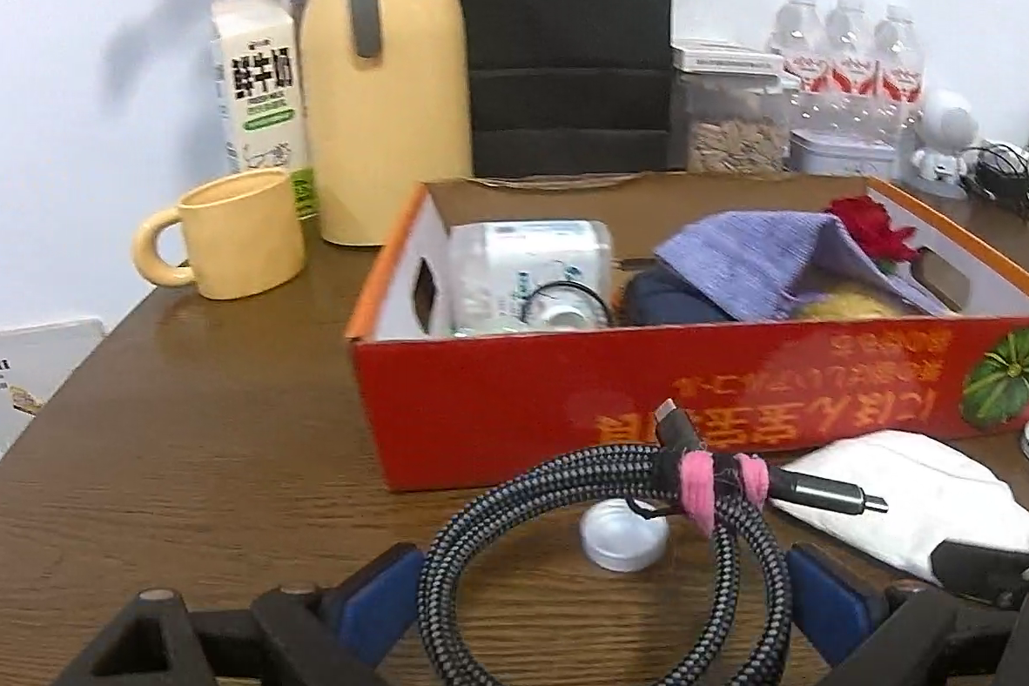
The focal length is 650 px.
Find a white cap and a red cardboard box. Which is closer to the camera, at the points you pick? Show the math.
White cap: pixel (624, 540), depth ≈ 22.7 cm
Red cardboard box: pixel (785, 405), depth ≈ 25.5 cm
Comparison: 22.7 < 25.5
Answer: white cap
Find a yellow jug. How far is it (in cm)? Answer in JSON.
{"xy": [385, 91], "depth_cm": 42.9}
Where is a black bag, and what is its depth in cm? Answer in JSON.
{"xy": [568, 30], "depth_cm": 54.4}
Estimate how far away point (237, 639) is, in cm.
8.2
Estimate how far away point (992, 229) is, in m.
0.601
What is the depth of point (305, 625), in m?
0.082
